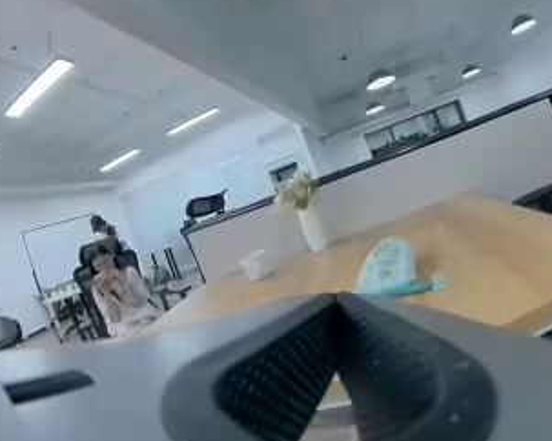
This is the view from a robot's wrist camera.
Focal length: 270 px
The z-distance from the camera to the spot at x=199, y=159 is 539.6 cm.
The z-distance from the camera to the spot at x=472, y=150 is 87.7 cm.
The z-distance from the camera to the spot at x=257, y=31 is 286.8 cm.
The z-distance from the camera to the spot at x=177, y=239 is 540.8 cm.
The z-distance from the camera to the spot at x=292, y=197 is 99.2 cm.
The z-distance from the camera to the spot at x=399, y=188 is 100.3 cm.
